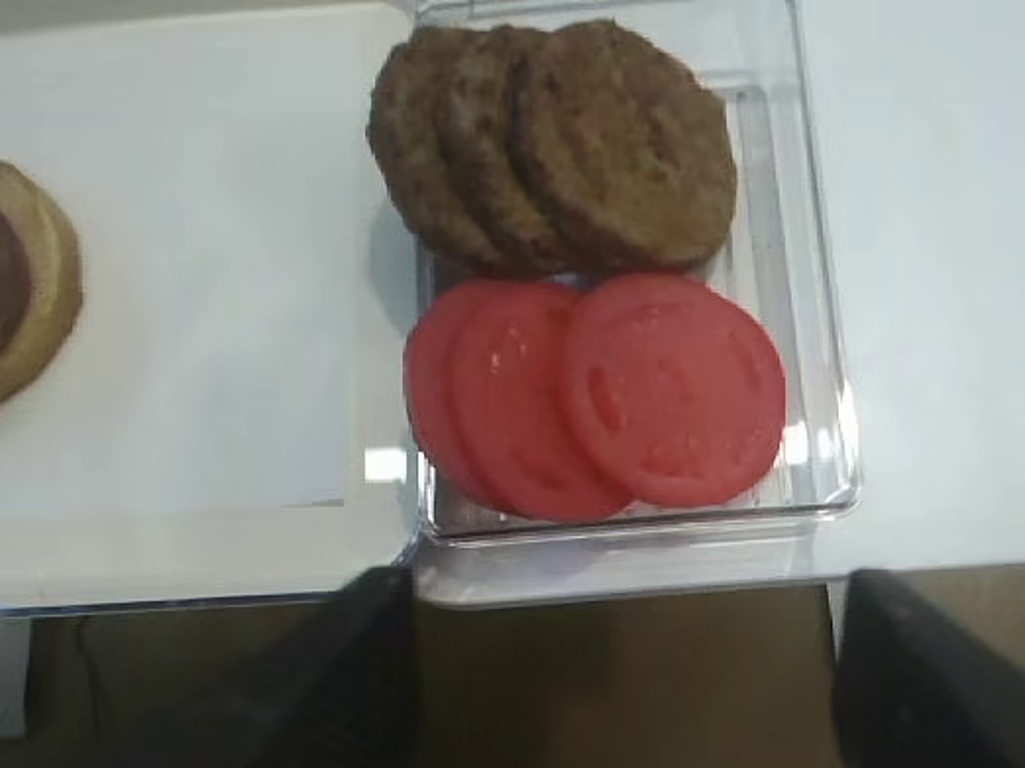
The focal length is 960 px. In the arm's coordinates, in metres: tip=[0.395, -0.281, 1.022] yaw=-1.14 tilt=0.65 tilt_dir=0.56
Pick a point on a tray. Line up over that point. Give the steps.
Tray: at (737, 44)
Going straight down, the gripper lands at: (705, 693)
Gap right in the image ≈ 0.025 m
Gap up in the image ≈ 0.243 m
Image right, in the arm's axes = (cos(yaw), sin(yaw)) = (cos(-1.14), sin(-1.14)) = (0.418, -0.909)
Image up, in the arm's axes = (-sin(yaw), cos(yaw)) = (0.909, 0.418)
Move = gap right * image right + gap up * image up = 0.025 * (0.418, -0.909) + 0.243 * (0.909, 0.418) = (0.231, 0.079) m
Goal = tip + move = (0.395, -0.281) + (0.231, 0.079) = (0.626, -0.202) m
Distance to move = sqrt(0.231^2 + 0.079^2) = 0.244 m
Lined up to begin with (within 0.02 m)? 0.244 >= 0.02, so no
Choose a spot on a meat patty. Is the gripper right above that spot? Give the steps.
Meat patty: at (619, 136)
Going straight down, the gripper lands at: (705, 693)
Gap right in the image ≈ -0.017 m
Gap up in the image ≈ 0.172 m
Image right, in the arm's axes = (cos(yaw), sin(yaw)) = (cos(-1.14), sin(-1.14)) = (0.418, -0.909)
Image up, in the arm's axes = (-sin(yaw), cos(yaw)) = (0.909, 0.418)
Move = gap right * image right + gap up * image up = -0.017 * (0.418, -0.909) + 0.172 * (0.909, 0.418) = (0.149, 0.087) m
Goal = tip + move = (0.395, -0.281) + (0.149, 0.087) = (0.544, -0.194) m
Distance to move = sqrt(0.149^2 + 0.087^2) = 0.173 m
Lined up (within 0.02 m)? 0.173 >= 0.02, so no
